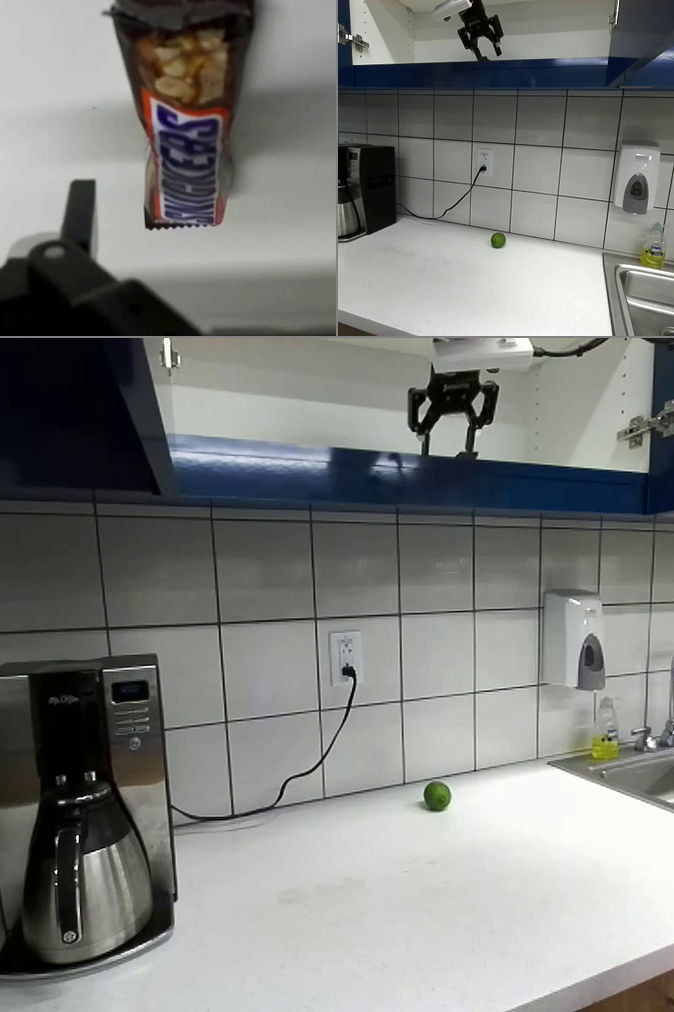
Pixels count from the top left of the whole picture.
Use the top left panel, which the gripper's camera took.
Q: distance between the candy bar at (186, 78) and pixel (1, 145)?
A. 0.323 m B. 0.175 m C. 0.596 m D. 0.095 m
D. 0.095 m
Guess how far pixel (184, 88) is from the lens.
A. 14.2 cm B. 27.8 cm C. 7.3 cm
A. 14.2 cm
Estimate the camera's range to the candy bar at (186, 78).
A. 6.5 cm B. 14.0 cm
B. 14.0 cm
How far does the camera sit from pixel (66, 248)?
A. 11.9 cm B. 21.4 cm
A. 11.9 cm
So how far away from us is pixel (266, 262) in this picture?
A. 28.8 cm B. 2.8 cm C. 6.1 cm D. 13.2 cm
A. 28.8 cm
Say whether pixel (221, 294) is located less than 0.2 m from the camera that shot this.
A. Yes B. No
B. No
